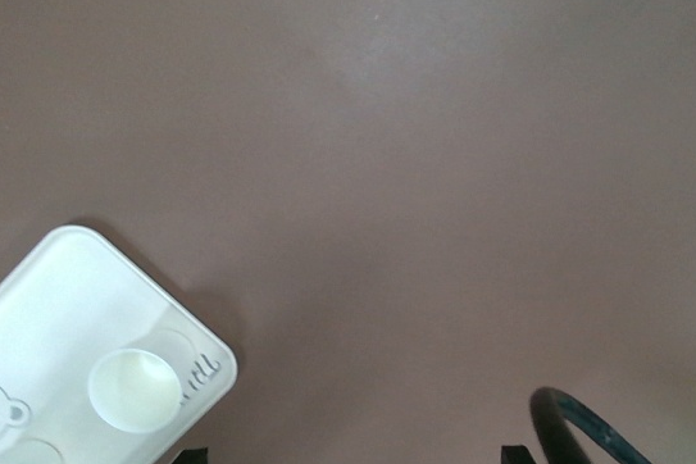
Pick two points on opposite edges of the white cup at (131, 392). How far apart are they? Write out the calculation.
Physical span ~ 9.6 cm
Edge pixels: (96, 409), (192, 363)
Span in the image = sqrt((192 - 96)**2 + (409 - 363)**2) = 106 px
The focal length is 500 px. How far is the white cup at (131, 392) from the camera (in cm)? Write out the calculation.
Depth = focal length * physical span / span in the image = 500 * 9.6 / 106 = 45.3 cm
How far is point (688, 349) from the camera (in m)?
0.55
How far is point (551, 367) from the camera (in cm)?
54.1
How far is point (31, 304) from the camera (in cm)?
47.1
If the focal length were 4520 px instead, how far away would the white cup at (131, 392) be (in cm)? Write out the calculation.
Depth = focal length * physical span / span in the image = 4520 * 9.6 / 106 = 409.4 cm
